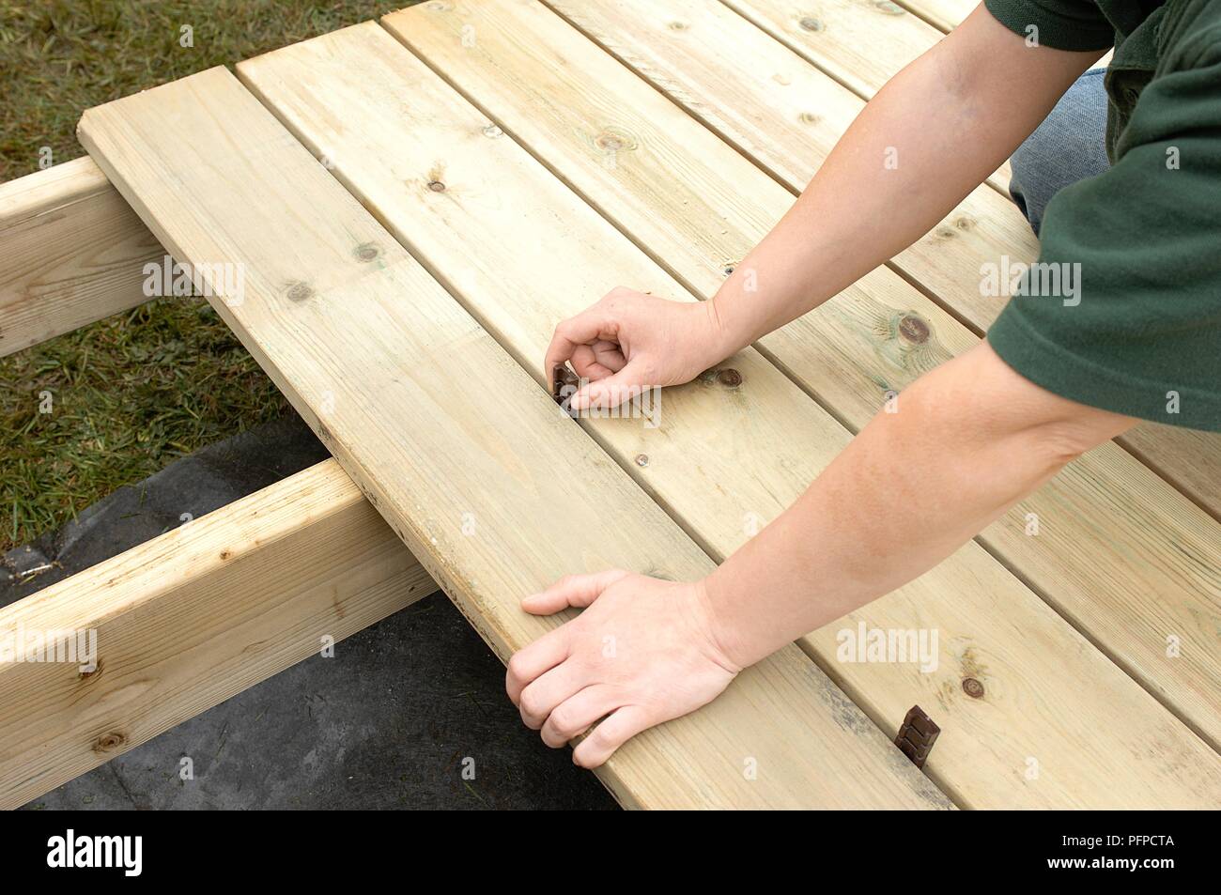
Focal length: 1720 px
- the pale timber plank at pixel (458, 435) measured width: 0.15 m
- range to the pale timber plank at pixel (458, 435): 1.29 m
